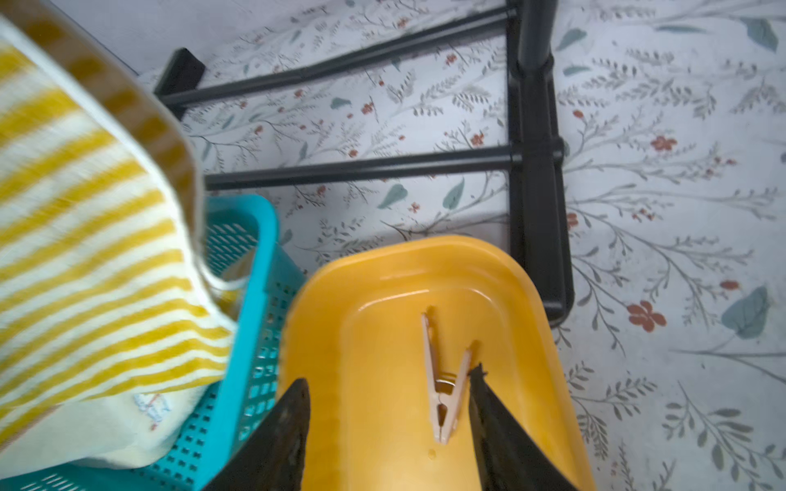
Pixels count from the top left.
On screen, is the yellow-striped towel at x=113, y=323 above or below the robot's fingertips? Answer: Above
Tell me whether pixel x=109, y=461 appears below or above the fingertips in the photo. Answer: Below
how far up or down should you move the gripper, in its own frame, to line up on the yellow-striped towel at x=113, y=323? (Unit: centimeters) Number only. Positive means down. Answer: 4.1
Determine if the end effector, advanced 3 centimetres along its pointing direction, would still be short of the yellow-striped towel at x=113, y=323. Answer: Yes
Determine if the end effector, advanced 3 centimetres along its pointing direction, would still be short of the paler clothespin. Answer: Yes
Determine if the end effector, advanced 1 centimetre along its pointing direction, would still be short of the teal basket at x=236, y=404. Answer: Yes
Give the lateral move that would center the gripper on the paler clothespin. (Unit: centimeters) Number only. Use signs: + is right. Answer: 3.7
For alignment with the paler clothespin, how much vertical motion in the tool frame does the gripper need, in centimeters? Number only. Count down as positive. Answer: 9.4
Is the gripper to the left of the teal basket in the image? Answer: No
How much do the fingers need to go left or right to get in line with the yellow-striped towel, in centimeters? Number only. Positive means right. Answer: -18.8
